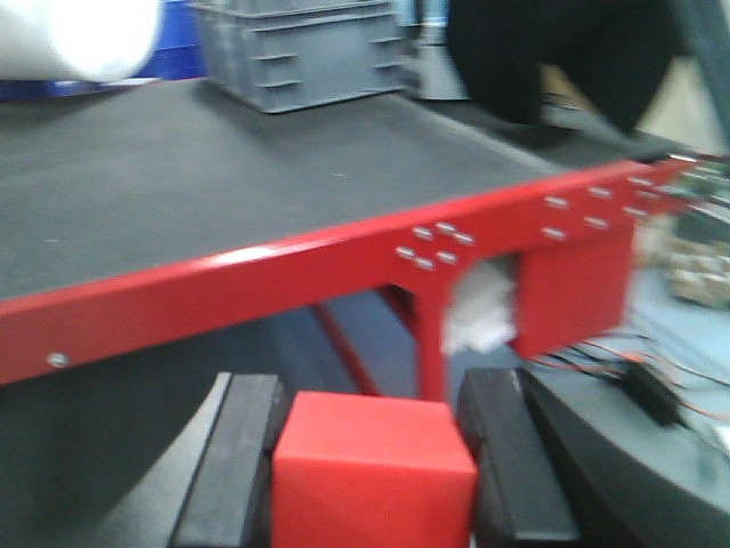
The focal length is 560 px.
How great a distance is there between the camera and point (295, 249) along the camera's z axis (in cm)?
77.4

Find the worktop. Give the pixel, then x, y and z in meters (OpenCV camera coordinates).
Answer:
(171,171), at (-0.366, -0.154, 1.077)

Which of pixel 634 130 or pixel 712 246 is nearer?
pixel 634 130

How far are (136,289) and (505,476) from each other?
699 mm

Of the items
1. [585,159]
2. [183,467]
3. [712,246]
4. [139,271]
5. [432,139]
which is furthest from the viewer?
[712,246]

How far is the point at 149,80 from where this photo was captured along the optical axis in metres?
1.905

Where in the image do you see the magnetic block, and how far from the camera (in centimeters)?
[374,468], 9.4 centimeters

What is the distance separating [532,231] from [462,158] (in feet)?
0.687

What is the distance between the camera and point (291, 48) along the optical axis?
1328 millimetres

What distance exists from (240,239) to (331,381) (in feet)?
3.221

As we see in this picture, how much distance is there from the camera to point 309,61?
135.5 centimetres

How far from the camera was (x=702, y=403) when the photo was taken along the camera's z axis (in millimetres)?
1491

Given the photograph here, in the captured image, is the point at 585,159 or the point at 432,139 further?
the point at 432,139

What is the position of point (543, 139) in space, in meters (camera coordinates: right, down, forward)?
(0.344, -0.218, 1.088)

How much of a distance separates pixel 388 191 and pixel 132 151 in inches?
24.68

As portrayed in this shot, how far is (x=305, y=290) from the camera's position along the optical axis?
806 millimetres

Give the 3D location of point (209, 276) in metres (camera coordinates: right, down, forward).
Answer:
(-0.204, 0.031, 0.743)

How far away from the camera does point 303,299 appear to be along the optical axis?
0.811m

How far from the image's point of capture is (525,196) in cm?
88.0
